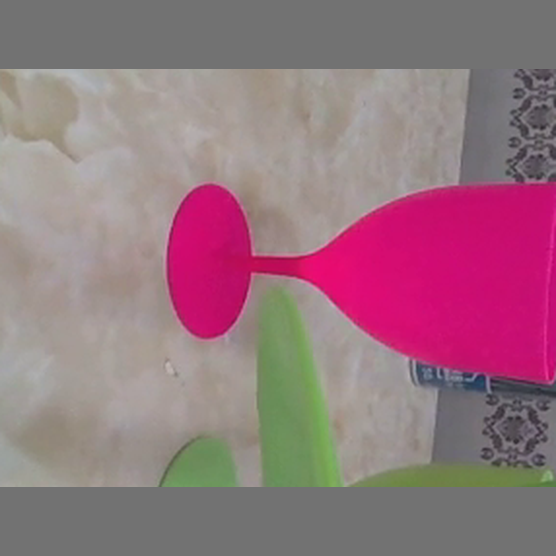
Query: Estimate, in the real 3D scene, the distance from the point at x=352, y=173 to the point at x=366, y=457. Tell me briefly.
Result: They're about 22.1 centimetres apart.
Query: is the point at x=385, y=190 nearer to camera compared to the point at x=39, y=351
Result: No
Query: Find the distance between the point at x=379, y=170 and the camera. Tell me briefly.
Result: It's about 59.4 centimetres away.
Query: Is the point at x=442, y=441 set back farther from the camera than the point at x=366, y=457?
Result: Yes
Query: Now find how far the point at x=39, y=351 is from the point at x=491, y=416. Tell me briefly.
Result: My estimate is 63.9 centimetres.
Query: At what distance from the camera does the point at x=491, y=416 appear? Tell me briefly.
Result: 82.0 centimetres.
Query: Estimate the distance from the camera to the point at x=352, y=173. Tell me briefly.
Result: 54.3 centimetres.
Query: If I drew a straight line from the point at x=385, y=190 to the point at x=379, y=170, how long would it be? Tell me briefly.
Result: They're about 2.2 centimetres apart.
